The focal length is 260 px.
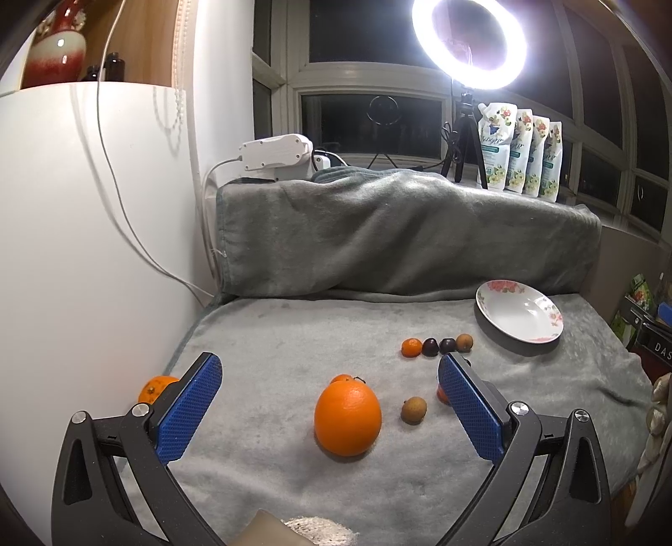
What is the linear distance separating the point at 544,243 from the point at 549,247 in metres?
0.020

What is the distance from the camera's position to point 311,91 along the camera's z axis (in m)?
0.887

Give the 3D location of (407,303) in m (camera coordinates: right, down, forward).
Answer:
(0.133, 0.043, 0.436)

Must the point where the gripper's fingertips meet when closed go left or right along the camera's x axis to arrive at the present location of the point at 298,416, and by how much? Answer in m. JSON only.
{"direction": "left", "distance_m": 0.035}

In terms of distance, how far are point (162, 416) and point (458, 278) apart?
466 mm

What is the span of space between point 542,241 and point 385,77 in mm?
909

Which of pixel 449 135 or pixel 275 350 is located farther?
pixel 449 135

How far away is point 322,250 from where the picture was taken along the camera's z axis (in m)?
0.408

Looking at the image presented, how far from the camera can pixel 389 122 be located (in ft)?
3.209

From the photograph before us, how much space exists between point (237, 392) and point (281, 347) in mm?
92

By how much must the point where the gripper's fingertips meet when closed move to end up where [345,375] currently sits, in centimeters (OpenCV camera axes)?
(1.6, 7.3, 14.4)

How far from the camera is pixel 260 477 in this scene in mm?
185

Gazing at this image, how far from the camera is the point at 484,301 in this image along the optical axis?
392mm

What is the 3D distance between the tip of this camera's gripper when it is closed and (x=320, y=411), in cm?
11.8

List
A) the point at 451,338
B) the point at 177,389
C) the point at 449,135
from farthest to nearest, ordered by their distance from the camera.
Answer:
the point at 449,135
the point at 451,338
the point at 177,389

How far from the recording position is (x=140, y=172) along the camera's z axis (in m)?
0.243

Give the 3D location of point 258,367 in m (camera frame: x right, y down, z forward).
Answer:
(-0.094, 0.116, 0.315)

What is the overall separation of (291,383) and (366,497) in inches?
6.47

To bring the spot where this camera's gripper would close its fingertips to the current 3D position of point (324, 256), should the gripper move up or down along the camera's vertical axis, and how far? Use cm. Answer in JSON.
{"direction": "up", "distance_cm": 7.1}

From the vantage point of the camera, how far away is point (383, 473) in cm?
18.9

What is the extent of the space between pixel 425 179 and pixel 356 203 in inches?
5.02

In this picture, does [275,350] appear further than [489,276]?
No

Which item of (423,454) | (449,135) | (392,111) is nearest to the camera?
(423,454)

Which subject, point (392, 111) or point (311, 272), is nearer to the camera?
point (311, 272)

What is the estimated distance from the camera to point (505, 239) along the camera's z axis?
38.1 cm

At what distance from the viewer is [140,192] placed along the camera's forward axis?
9.88 inches

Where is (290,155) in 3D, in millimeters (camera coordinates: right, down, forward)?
(-62, -191, 361)
